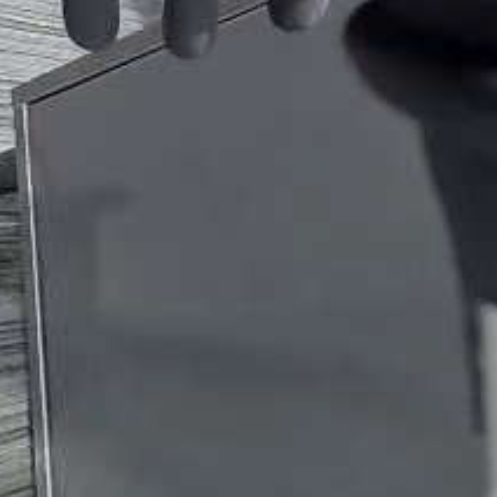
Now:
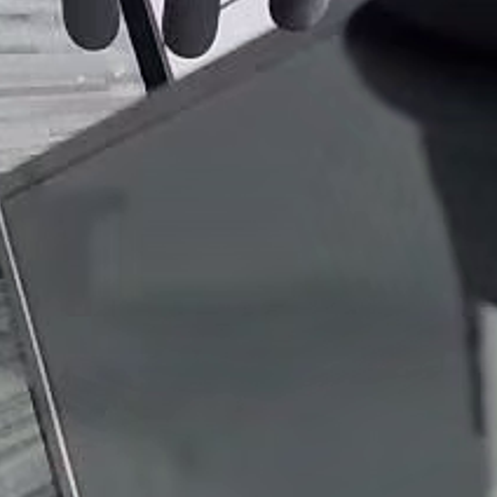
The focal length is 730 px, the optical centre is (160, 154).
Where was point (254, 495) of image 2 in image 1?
[222, 422]
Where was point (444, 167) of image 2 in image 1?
on the gripper
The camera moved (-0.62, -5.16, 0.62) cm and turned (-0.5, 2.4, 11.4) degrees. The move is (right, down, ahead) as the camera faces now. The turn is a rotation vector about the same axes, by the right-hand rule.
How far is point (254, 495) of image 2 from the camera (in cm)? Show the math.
Same point in image 1: (222, 422)
Lens distortion: small
Without the rotation = (222, 422) rotated by (0.5, -2.4, -11.4) degrees = (242, 399)
Parallax in y = 399 - 495 = -96 px
Pixels from centre = 399 - 154 = 245 px
Depth = (focal length · move down - pixels from centre · move ahead) / parallax = (730 · (-5.16) - 245 · 0.62) / (-96) = (-3766.8 - 151.9) / (-96) = -3918.7 / (-96) = 40.8 cm
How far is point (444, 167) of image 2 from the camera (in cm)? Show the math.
Same point in image 1: it moves with the camera, so can't triangulate
Estimated depth ≈ 7.7 cm
